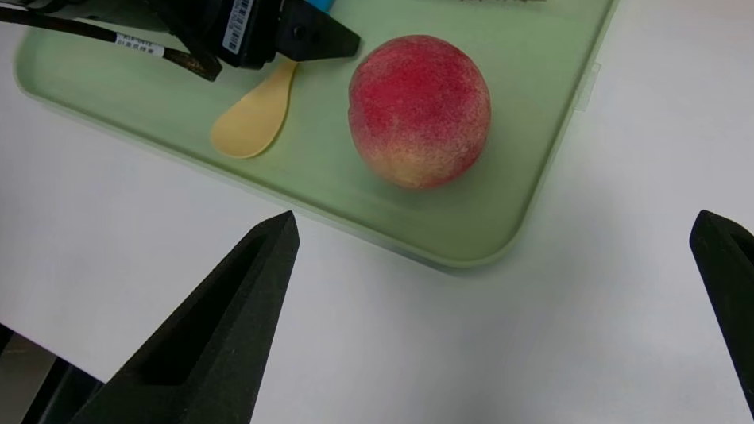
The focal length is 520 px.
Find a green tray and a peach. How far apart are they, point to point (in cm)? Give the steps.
Green tray: at (530, 41), depth ≈ 30.1 cm
Peach: at (417, 86), depth ≈ 23.0 cm
Offset across the image ≈ 7.9 cm
Depth offset = 30.1 − 23.0 = 7.1 cm
Distance = √(offset across the image² + depth offset²) = √(7.9² + 7.1²) = 10.6 cm
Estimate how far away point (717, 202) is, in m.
0.265
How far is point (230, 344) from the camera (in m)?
0.082
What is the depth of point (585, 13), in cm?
29.8
